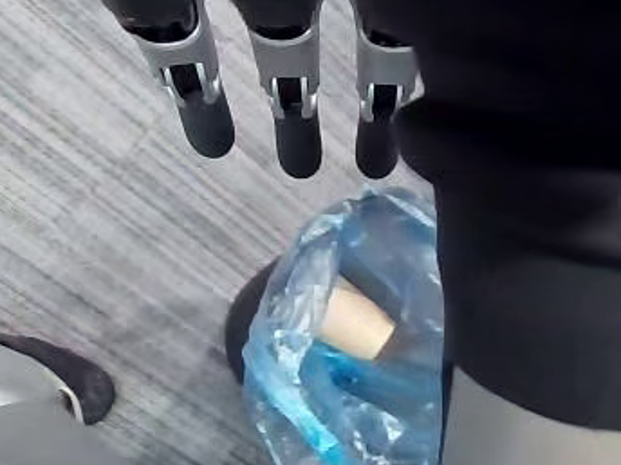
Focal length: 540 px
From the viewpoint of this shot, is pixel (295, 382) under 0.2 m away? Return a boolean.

False

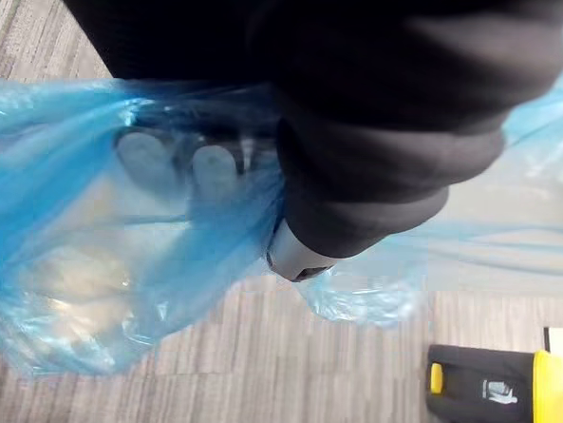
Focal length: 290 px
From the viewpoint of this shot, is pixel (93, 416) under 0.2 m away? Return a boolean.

False

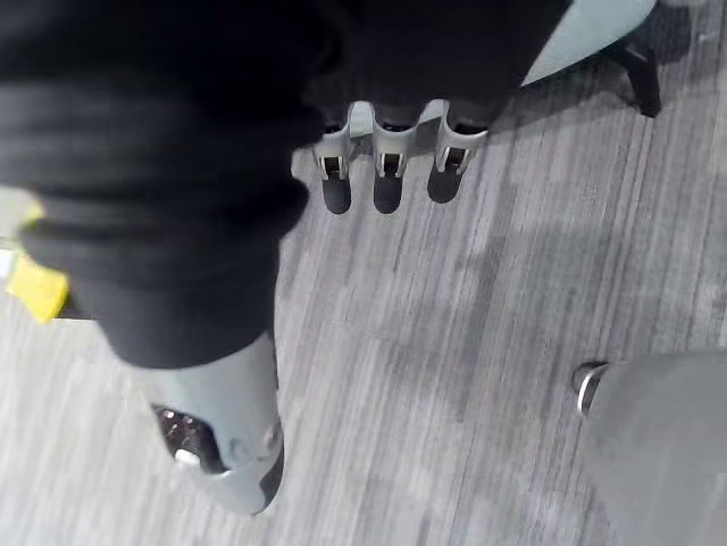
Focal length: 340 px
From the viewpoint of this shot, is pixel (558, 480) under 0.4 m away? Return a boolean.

False

